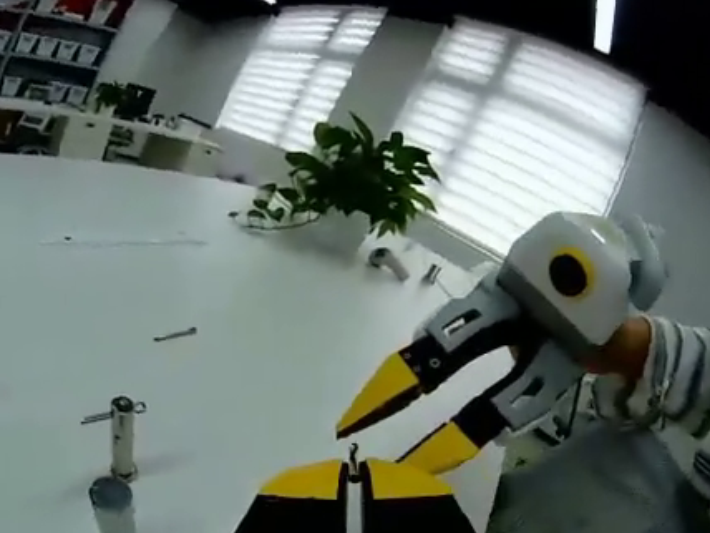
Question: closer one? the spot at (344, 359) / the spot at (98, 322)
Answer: The spot at (98, 322)

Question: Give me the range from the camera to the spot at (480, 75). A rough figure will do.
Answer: 237 centimeters

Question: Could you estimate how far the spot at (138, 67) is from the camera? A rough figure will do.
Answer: 370 centimeters

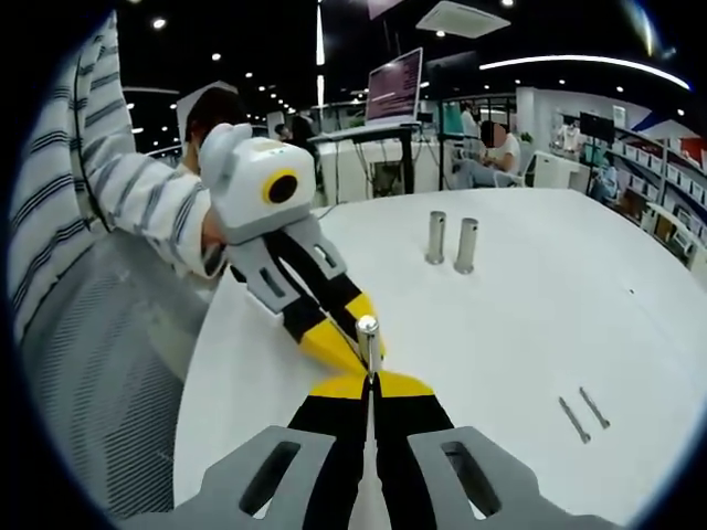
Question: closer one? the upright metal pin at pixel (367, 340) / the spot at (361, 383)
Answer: The spot at (361, 383)

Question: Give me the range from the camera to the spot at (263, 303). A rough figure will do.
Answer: 14 centimeters

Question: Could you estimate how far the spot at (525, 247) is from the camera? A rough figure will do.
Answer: 30 centimeters

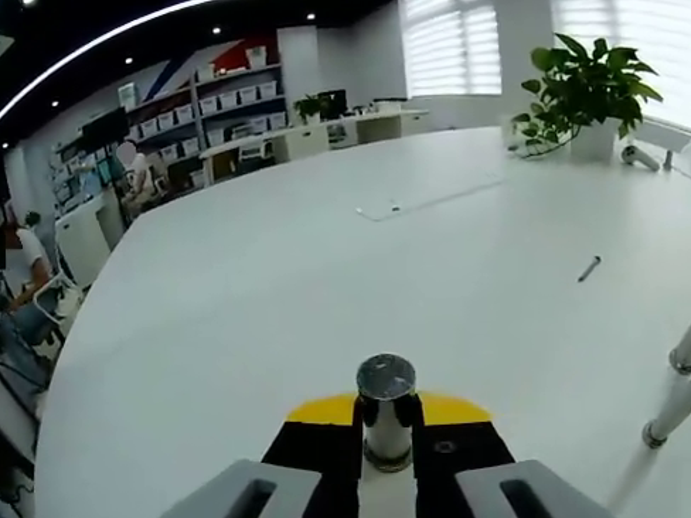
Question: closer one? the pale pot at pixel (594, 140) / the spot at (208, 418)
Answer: The spot at (208, 418)

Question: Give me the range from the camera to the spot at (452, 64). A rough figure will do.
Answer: 280 centimeters

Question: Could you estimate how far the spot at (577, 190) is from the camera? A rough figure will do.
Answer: 38 centimeters

